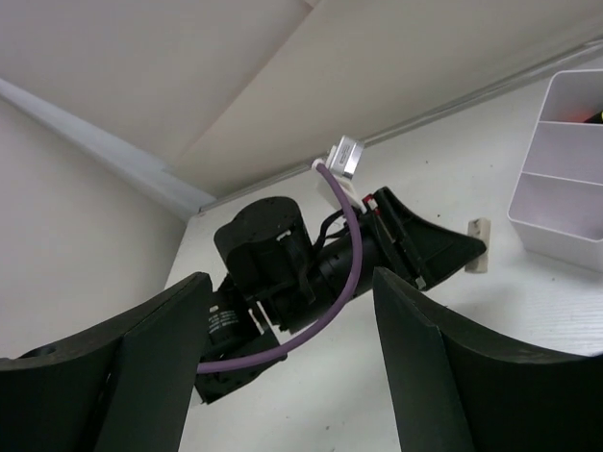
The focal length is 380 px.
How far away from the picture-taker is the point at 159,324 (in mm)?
96

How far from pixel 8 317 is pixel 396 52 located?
0.865 metres

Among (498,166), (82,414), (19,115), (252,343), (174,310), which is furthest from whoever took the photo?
(19,115)

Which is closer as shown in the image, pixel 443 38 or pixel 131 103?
pixel 443 38

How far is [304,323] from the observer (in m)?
0.320

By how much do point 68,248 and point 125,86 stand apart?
0.385m

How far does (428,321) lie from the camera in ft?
0.294

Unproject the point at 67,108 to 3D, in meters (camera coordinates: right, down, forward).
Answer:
(-0.527, -0.266, 0.856)

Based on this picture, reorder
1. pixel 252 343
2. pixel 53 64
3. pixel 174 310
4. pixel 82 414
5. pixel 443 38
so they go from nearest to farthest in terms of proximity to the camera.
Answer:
pixel 82 414 < pixel 174 310 < pixel 252 343 < pixel 443 38 < pixel 53 64

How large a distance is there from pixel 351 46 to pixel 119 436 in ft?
2.109

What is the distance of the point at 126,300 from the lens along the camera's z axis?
3.183 ft

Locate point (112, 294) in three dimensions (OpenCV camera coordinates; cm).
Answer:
(-45.4, 16.5, 90.9)

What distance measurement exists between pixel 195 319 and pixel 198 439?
1.929 feet

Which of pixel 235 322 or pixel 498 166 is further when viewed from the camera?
pixel 498 166

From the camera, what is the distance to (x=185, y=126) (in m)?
0.858

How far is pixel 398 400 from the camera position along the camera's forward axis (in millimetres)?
110

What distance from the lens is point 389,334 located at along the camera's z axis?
4.77 inches

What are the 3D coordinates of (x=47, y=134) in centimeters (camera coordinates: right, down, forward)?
(-59.6, -21.6, 88.9)

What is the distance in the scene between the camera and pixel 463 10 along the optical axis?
21.38 inches

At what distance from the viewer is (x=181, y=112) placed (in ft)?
2.685

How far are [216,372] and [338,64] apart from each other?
538mm

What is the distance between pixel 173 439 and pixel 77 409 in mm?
52

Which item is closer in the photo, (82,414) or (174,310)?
(82,414)
